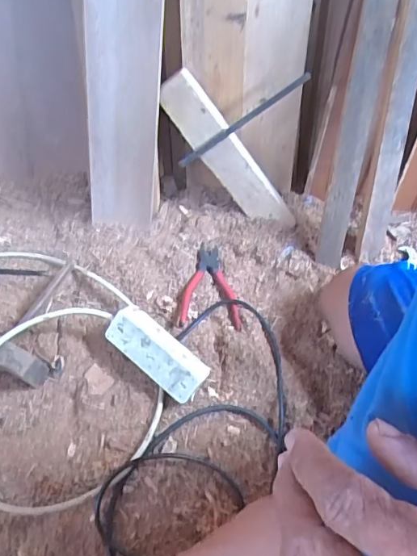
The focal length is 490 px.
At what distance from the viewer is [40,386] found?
720 millimetres

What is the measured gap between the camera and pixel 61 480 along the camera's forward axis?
66.2 centimetres

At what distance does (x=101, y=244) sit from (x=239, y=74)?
36.9 centimetres

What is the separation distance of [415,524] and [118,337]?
58.5 centimetres

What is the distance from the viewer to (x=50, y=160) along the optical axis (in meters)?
0.943

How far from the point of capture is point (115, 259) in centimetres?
84.0

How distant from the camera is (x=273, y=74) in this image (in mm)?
905

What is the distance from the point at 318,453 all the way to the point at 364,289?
530 millimetres

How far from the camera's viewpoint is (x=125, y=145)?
805 millimetres

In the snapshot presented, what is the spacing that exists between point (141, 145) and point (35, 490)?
545 mm

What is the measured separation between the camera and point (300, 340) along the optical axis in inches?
31.79

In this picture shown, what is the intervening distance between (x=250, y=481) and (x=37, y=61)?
715mm

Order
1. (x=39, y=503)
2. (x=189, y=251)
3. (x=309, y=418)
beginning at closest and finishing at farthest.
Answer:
(x=39, y=503)
(x=309, y=418)
(x=189, y=251)

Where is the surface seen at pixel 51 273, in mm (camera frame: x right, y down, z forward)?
(-264, -7, 826)

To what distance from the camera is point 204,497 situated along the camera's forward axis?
66.7cm

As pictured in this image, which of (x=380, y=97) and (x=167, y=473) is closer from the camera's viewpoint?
(x=167, y=473)

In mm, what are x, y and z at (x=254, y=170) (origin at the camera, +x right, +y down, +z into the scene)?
(80, -188, 863)

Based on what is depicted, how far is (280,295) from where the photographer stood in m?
0.835

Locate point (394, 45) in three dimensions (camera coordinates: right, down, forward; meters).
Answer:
(0.276, -0.344, 0.733)

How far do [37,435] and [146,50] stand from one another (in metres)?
0.573

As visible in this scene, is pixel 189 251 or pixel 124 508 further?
pixel 189 251

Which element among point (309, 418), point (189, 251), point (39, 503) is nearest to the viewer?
point (39, 503)
